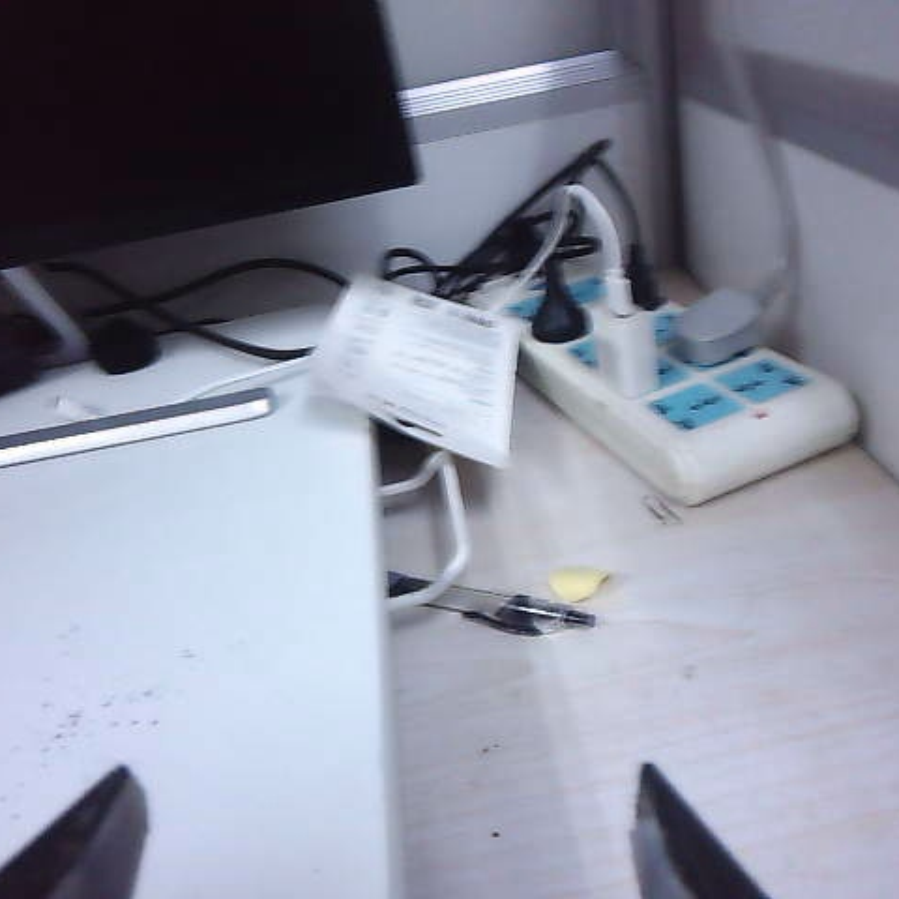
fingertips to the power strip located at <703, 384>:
36.1 cm
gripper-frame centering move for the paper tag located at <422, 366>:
left 2.3 cm, down 11.7 cm
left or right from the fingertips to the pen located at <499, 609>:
right
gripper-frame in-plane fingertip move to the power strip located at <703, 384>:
right 11.9 cm, down 11.5 cm
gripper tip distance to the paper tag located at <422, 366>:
36.4 cm
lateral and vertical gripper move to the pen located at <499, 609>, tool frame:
right 1.7 cm, down 16.8 cm
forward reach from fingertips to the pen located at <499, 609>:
21.2 cm
